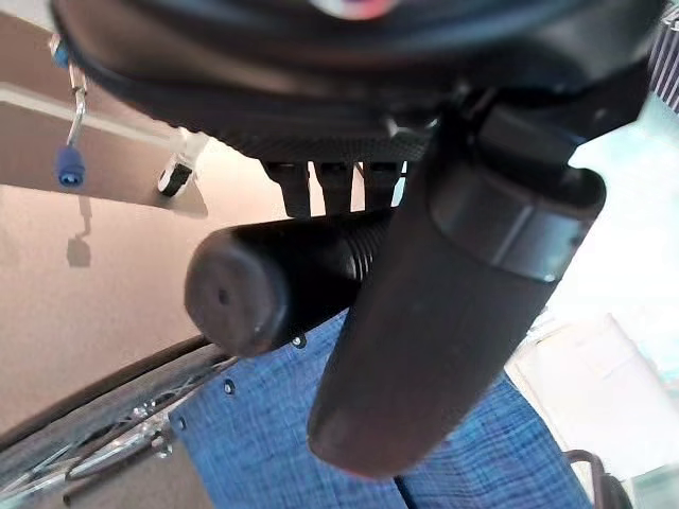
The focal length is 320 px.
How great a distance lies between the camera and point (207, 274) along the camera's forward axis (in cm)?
7.5

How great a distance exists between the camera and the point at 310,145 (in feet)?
0.259

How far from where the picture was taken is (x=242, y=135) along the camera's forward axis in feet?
0.208

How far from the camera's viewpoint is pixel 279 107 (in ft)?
0.161

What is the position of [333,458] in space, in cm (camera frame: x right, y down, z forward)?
(-0.4, 4.0, 6.7)

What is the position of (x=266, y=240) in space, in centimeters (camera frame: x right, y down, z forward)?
(-2.0, -0.6, 7.4)

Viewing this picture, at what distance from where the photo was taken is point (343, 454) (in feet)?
0.212

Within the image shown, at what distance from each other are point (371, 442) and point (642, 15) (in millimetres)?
77

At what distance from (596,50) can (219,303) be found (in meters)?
0.079

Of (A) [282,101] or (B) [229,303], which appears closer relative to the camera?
(A) [282,101]

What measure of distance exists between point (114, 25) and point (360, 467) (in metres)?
0.081

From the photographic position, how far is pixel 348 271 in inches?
3.41

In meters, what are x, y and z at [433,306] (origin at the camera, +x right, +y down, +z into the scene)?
(0.013, 0.006, 0.051)

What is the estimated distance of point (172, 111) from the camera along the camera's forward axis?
1.99 inches

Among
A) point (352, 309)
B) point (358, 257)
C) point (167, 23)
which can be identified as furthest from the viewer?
point (358, 257)

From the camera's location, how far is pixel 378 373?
0.057 metres

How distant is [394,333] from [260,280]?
32mm

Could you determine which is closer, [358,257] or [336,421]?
[336,421]

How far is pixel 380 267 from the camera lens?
0.184ft

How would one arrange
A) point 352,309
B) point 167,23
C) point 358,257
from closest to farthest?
point 167,23, point 352,309, point 358,257

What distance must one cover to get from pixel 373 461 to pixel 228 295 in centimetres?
4.6

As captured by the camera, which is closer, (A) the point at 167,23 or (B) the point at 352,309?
(A) the point at 167,23
